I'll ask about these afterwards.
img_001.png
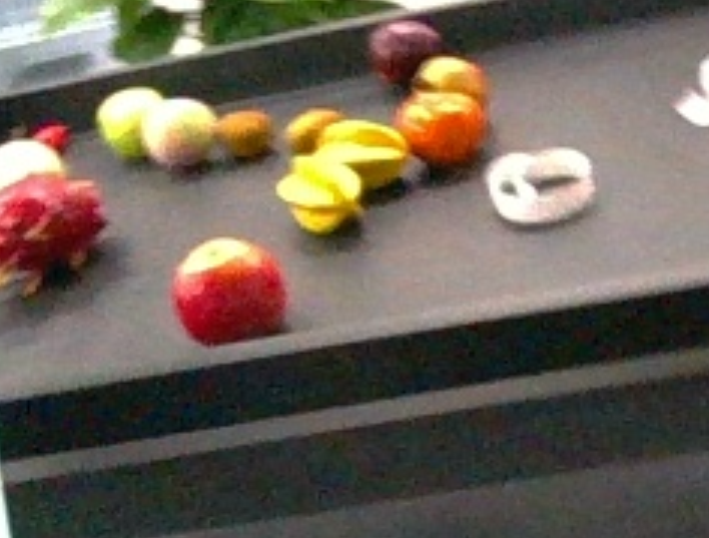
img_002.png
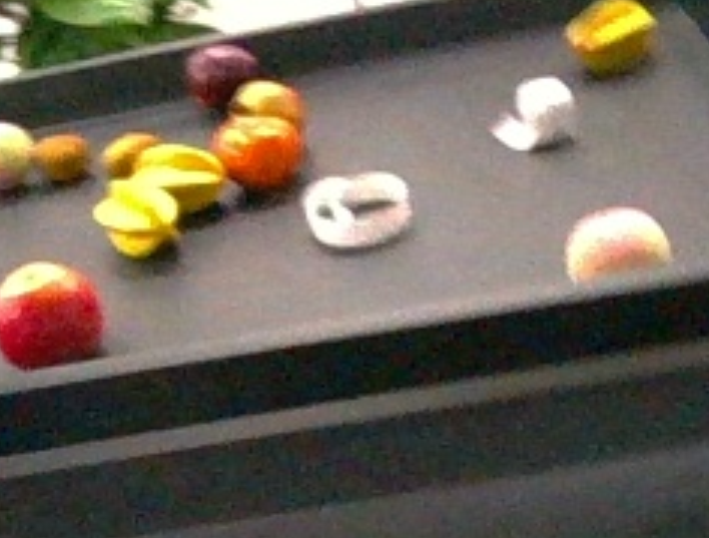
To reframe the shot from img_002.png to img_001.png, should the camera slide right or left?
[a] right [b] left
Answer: b
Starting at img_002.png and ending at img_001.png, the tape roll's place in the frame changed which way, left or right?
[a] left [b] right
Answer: b
